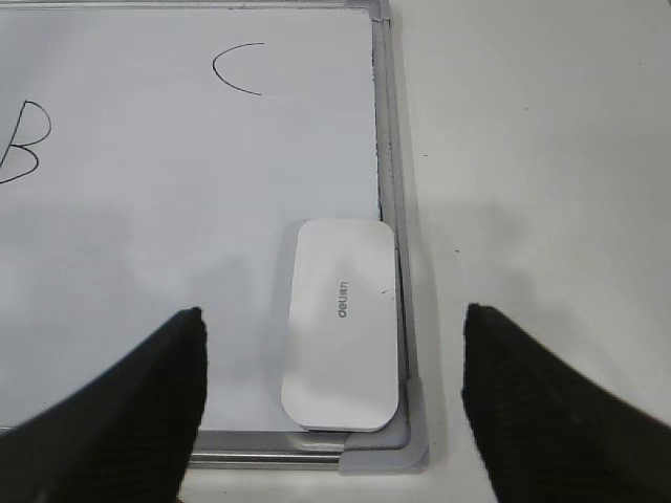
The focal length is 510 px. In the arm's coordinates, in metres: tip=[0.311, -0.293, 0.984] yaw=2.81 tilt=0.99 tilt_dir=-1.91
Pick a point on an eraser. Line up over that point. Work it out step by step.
Eraser: at (341, 325)
Where the gripper would land: (325, 460)
Error right in the image ≈ 0.009 m
Error up in the image ≈ 0.064 m
Image right, in the arm's axes = (cos(yaw), sin(yaw)) = (cos(2.81), sin(2.81)) = (-0.946, 0.326)
Image up, in the arm's axes = (-sin(yaw), cos(yaw)) = (-0.326, -0.946)
Move = error right * image right + error up * image up = 0.009 * (-0.946, 0.326) + 0.064 * (-0.326, -0.946) = (-0.029, -0.058) m
Goal = tip + move = (0.311, -0.293) + (-0.029, -0.058) = (0.282, -0.351) m
Length of the move = sqrt((-0.029)^2 + (-0.058)^2) = 0.065 m
Lined up to begin with (within 0.02 m)? 0.065 >= 0.02, so no
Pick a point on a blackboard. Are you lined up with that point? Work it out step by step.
Blackboard: at (156, 210)
Where the gripper would land: (325, 460)
Error right in the image ≈ -0.119 m
Error up in the image ≈ 0.168 m
Image right, in the arm's axes = (cos(yaw), sin(yaw)) = (cos(2.81), sin(2.81)) = (-0.946, 0.326)
Image up, in the arm's axes = (-sin(yaw), cos(yaw)) = (-0.326, -0.946)
Move = error right * image right + error up * image up = -0.119 * (-0.946, 0.326) + 0.168 * (-0.326, -0.946) = (0.058, -0.198) m
Goal = tip + move = (0.311, -0.293) + (0.058, -0.198) = (0.369, -0.491) m
Length of the move = sqrt(0.058^2 + (-0.198)^2) = 0.206 m
Lined up (within 0.02 m)? 0.206 >= 0.02, so no
